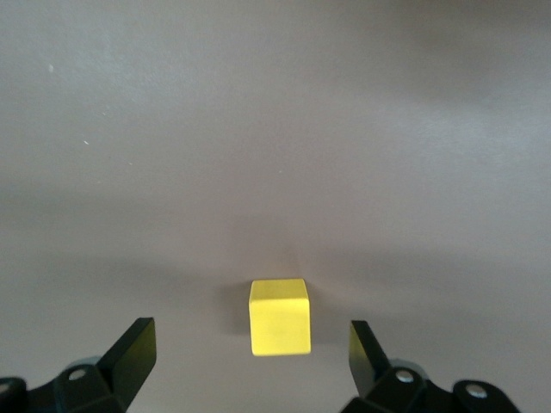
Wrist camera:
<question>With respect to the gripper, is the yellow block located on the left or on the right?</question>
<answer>right</answer>
